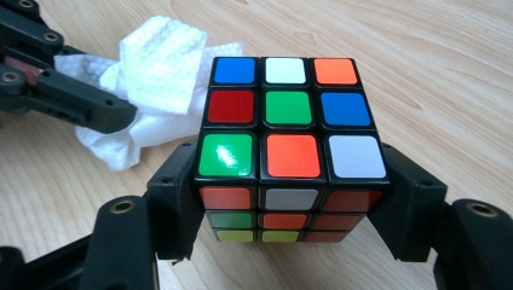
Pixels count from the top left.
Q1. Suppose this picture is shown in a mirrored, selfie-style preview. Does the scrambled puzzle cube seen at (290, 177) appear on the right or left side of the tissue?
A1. left

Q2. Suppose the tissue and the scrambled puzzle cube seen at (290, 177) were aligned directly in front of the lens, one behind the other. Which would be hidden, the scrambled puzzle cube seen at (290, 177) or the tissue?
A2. the tissue

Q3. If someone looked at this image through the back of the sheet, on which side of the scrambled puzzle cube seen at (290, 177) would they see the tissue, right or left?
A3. right

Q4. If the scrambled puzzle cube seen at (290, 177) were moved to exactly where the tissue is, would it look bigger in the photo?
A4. no

